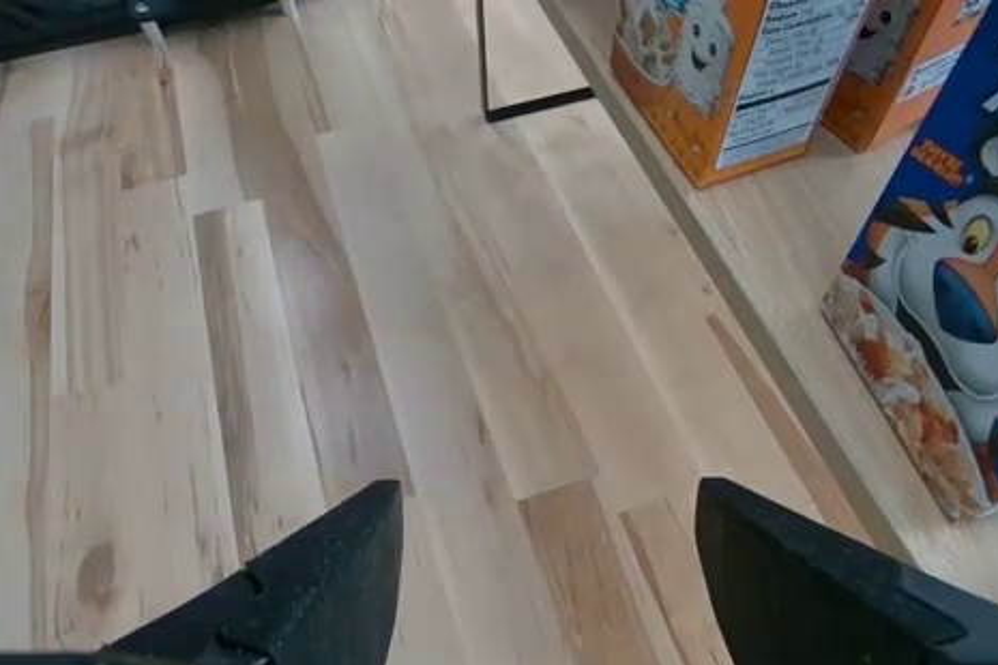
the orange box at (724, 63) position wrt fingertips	5.6 centimeters right, then 7.3 centimeters up, then 12.3 centimeters forward.
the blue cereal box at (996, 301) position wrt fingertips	9.4 centimeters right, then 2.2 centimeters up, then 4.4 centimeters forward.
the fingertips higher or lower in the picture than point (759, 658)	Higher.
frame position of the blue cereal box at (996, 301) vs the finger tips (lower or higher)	Higher.
